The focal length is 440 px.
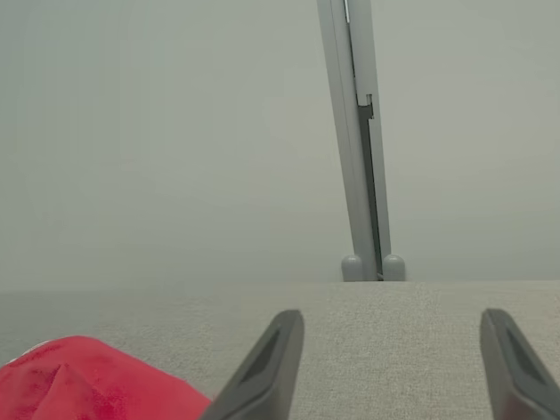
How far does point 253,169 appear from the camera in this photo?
783 millimetres

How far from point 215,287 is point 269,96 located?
34.9 centimetres

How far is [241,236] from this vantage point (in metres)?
0.84

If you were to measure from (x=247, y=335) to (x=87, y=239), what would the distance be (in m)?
0.67

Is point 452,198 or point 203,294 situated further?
point 452,198

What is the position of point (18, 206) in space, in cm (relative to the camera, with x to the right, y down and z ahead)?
(-49.1, 0.1, 97.2)

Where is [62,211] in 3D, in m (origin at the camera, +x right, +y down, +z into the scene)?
(-0.401, 0.009, 0.944)

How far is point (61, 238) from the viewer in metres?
0.97

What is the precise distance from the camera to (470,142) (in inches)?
25.29

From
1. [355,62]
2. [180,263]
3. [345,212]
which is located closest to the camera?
[355,62]

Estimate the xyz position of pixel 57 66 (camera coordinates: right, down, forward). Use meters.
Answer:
(-0.346, -0.223, 0.831)

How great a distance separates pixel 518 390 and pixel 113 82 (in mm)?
830

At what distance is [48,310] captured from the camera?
521mm

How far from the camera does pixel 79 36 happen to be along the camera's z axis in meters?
0.80

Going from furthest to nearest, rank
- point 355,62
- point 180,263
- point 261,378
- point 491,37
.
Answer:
point 180,263
point 355,62
point 491,37
point 261,378

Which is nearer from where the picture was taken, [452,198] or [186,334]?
[186,334]

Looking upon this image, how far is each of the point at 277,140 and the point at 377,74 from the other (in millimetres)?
191

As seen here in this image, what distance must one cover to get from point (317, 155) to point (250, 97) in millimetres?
132

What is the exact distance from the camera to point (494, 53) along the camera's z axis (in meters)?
0.59

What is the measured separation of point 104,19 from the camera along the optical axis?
775 mm

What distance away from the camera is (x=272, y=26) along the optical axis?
0.69 meters

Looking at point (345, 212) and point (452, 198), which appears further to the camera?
point (345, 212)

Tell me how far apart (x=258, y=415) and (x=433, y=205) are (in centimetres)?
66.9
